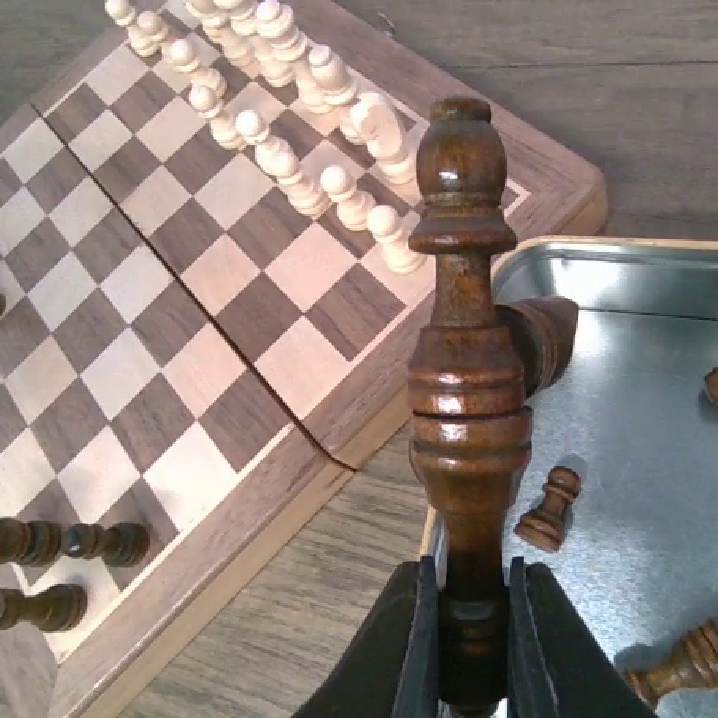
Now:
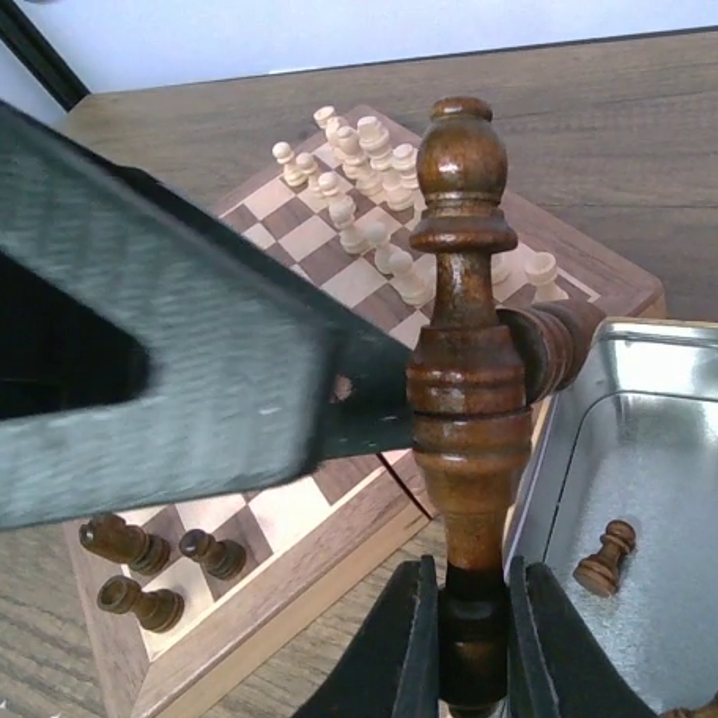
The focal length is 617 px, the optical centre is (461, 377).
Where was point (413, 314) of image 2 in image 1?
[310, 227]
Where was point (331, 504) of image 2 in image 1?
[237, 472]
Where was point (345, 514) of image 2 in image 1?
[254, 482]
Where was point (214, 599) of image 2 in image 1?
[120, 588]
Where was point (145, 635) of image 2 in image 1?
[47, 636]
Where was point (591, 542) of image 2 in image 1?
[532, 490]
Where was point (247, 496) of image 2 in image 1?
[141, 466]
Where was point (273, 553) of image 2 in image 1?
[179, 532]
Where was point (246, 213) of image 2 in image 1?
[90, 96]
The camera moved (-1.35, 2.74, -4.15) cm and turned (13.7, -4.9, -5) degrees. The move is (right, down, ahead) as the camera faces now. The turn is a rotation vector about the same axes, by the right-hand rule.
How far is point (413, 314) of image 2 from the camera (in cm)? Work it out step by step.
Same point in image 1: (310, 227)
Lens distortion: small
With the camera's turn undone = (310, 227) rotated by (-13.7, 4.9, 5) degrees = (375, 369)
Disparity in y = 369 - 314 = 55 px
Pixels from centre = 369 - 377 = -8 px
Depth = (focal length · move down - pixels from centre · move ahead) / disparity = (617 · 2.74 - (-8) · (-4.15)) / 55 = (1690.58 - 33.2) / 55 = 1657.38 / 55 = 30.1 cm
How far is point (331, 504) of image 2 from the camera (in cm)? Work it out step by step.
Same point in image 1: (237, 472)
Lens distortion: small
With the camera's turn undone = (237, 472) rotated by (-13.7, 4.9, 5) degrees = (269, 608)
Disparity in y = 608 - 504 = 104 px
Pixels from centre = 608 - 377 = 231 px
Depth = (focal length · move down - pixels from centre · move ahead) / disparity = (617 · 2.74 - 231 · (-4.15)) / 104 = (1690.58 - (-958.65)) / 104 = 2649.23 / 104 = 25.5 cm
